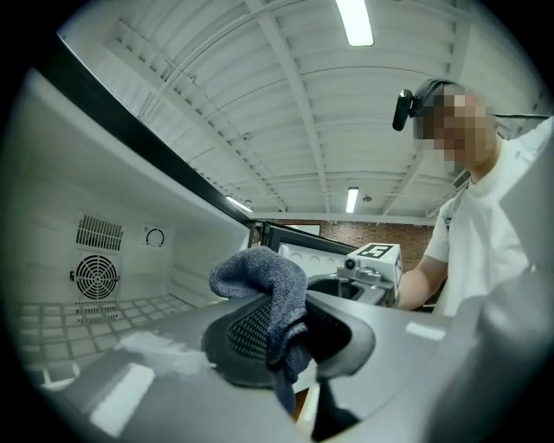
I'm checking: point (189, 255) further than 0.4m from the camera? Return a boolean. Answer: False
Length of the straight line joining point (201, 273) and point (377, 141)? Round it. Answer: 2.4m.
what is distance of point (215, 133) to the camera
Round it. Answer: 1.8m.
Of point (377, 141) and point (217, 245), which is a longer way from the camera? Answer: Point (377, 141).
